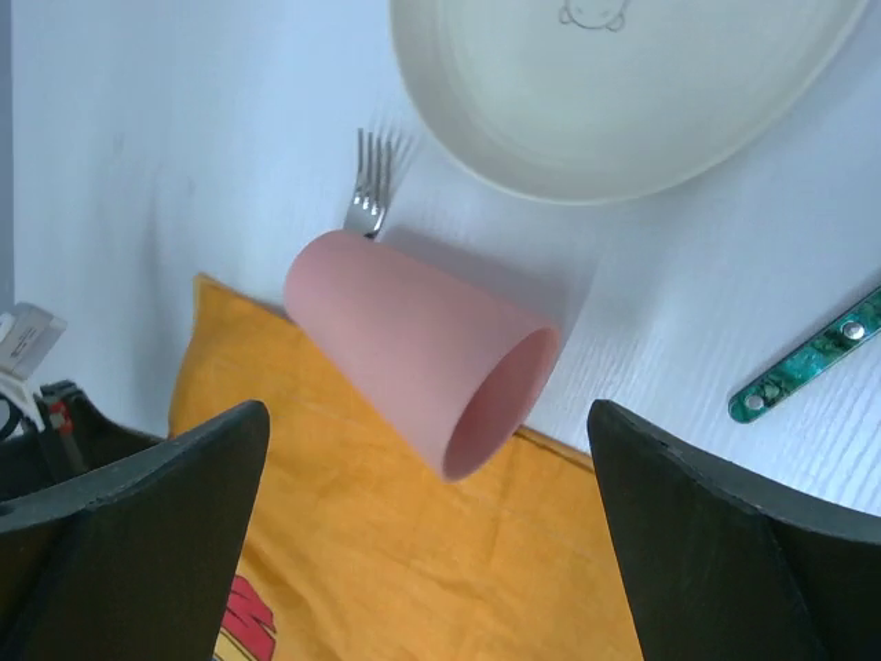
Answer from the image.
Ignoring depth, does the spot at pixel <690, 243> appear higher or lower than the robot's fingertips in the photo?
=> Higher
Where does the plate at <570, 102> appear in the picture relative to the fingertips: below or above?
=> Above
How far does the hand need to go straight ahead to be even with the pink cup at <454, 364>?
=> 48 mm
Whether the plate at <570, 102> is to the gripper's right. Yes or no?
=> Yes
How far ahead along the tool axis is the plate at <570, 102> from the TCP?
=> 159 mm
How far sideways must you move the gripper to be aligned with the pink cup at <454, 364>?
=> Right by 10 mm
